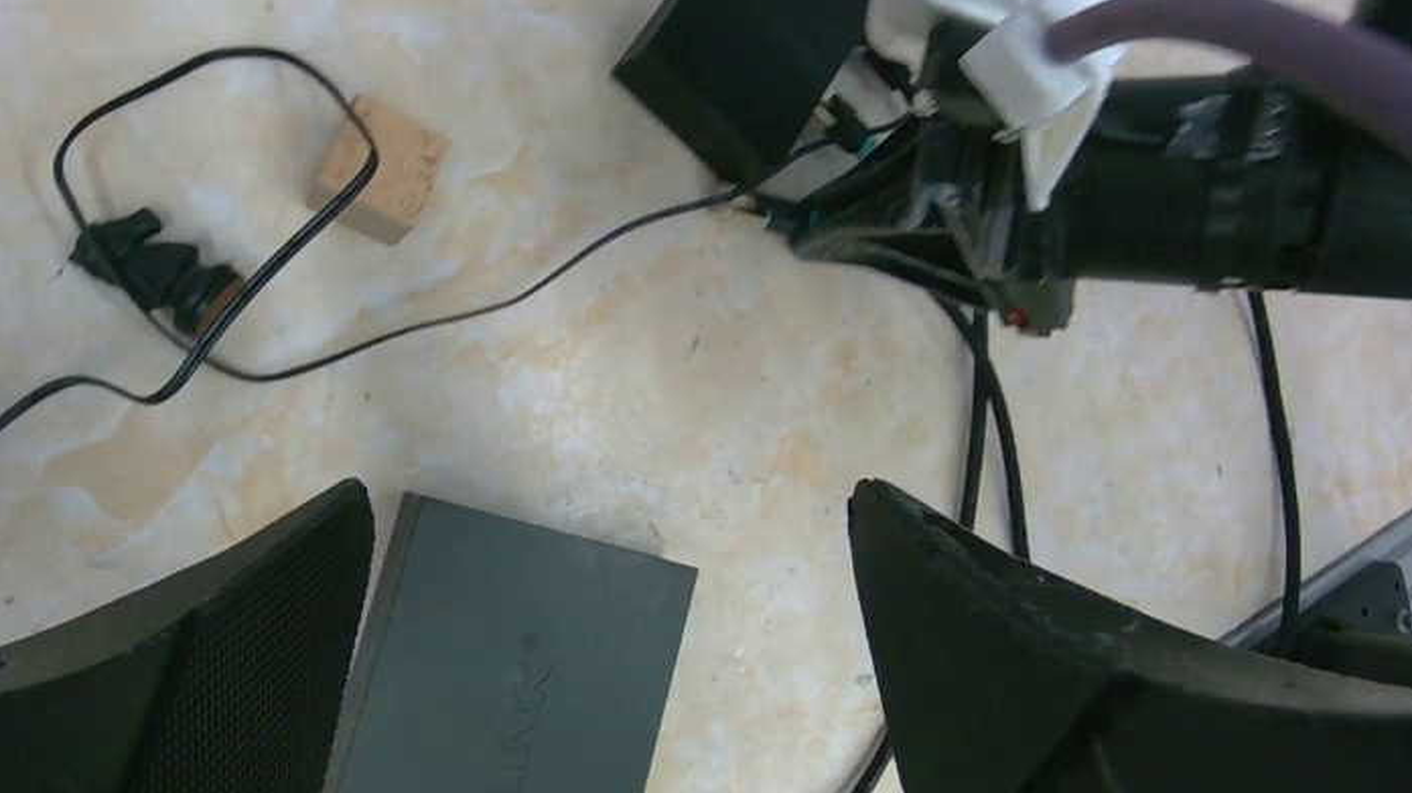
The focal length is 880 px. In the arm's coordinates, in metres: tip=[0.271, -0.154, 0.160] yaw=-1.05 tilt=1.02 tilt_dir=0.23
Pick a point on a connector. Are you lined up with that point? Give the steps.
Connector: pixel (155, 272)
Where the gripper would land if lowered straight down: (415, 485)
Gap right in the image ≈ -0.078 m
Gap up in the image ≈ 0.059 m
Image right, in the arm's axes = (cos(yaw), sin(yaw)) = (cos(-1.05), sin(-1.05)) = (0.498, -0.867)
Image up, in the arm's axes = (-sin(yaw), cos(yaw)) = (0.867, 0.498)
Move = gap right · image right + gap up · image up = -0.078 · (0.498, -0.867) + 0.059 · (0.867, 0.498) = (0.012, 0.097) m
Goal = tip + move = (0.271, -0.154) + (0.012, 0.097) = (0.283, -0.057) m
Length of the move = √(0.012² + 0.097²) = 0.098 m
Lined up (within 0.02 m)? 0.098 ≥ 0.02, so no
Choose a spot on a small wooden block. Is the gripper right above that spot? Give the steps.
Small wooden block: pixel (392, 167)
Where the gripper would land if lowered straight down: (415, 485)
Gap right in the image ≈ -0.018 m
Gap up in the image ≈ 0.092 m
Image right, in the arm's axes = (cos(yaw), sin(yaw)) = (cos(-1.05), sin(-1.05)) = (0.498, -0.867)
Image up, in the arm's axes = (-sin(yaw), cos(yaw)) = (0.867, 0.498)
Move = gap right · image right + gap up · image up = -0.018 · (0.498, -0.867) + 0.092 · (0.867, 0.498) = (0.071, 0.061) m
Goal = tip + move = (0.271, -0.154) + (0.071, 0.061) = (0.342, -0.093) m
Length of the move = √(0.071² + 0.061²) = 0.094 m
Lined up (within 0.02 m)? 0.094 ≥ 0.02, so no
